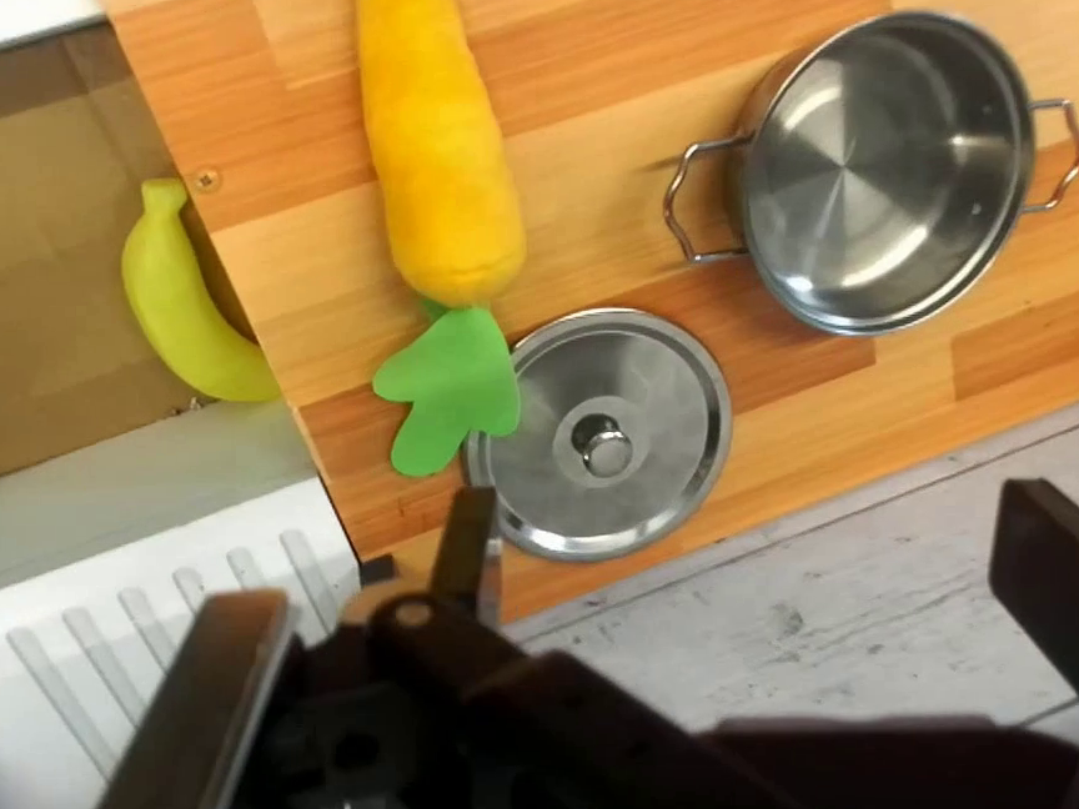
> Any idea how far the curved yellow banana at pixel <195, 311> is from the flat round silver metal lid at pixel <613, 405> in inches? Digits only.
6.6
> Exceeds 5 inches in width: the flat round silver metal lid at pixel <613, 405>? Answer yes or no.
no
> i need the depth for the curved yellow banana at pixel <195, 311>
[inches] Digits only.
13.8
